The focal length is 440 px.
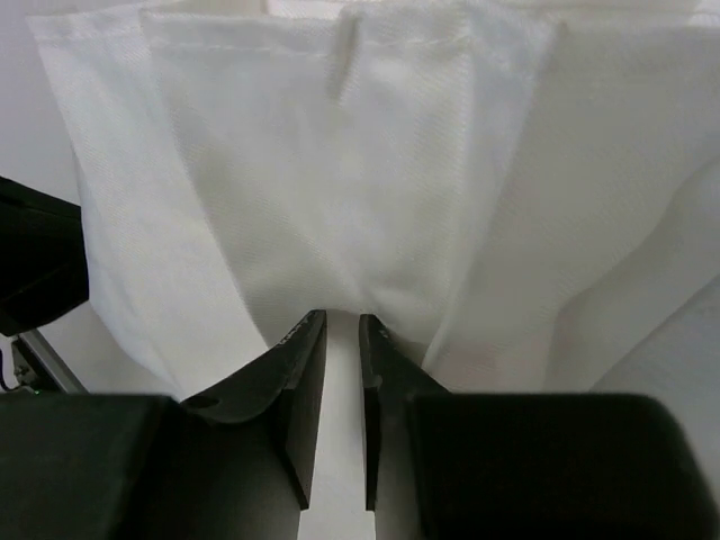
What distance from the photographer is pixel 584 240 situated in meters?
0.138

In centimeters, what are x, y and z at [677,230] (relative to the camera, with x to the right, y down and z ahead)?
(9.2, -1.4, 12.6)

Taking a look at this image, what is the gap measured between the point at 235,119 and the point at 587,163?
13.4 cm

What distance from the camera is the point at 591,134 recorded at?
129 millimetres

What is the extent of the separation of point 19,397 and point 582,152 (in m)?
0.143

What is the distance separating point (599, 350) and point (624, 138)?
0.067 metres

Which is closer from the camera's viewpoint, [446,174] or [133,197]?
[446,174]

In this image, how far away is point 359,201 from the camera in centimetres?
16.4

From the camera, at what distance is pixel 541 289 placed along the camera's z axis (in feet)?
0.477

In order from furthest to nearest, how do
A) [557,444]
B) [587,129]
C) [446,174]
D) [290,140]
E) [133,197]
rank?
[133,197] → [290,140] → [446,174] → [587,129] → [557,444]

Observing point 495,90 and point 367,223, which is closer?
point 495,90

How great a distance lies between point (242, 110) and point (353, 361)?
0.364ft

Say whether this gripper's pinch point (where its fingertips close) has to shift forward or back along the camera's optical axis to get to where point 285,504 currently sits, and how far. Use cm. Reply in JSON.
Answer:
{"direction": "back", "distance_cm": 7.4}

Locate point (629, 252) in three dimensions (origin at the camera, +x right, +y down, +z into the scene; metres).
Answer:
(0.083, -0.007, 0.134)

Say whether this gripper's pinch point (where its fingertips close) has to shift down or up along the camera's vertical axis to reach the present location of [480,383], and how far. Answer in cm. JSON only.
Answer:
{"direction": "down", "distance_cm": 2.3}

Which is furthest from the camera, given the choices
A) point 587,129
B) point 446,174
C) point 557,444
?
point 446,174

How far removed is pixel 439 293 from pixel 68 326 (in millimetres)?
451

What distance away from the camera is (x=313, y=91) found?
0.543ft

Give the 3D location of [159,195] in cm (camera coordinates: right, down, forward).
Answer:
(-9.4, -3.8, 20.5)

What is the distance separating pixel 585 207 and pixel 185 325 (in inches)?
6.93

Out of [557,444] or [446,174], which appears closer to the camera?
[557,444]

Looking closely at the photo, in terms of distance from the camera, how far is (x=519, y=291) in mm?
148

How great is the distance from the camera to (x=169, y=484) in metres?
0.036

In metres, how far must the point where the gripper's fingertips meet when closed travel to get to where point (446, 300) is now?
0.039

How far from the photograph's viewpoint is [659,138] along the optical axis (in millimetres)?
123

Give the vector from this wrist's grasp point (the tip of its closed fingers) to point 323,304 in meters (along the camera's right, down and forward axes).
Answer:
(-0.009, -0.005, 0.028)

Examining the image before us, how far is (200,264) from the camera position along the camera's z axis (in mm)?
200
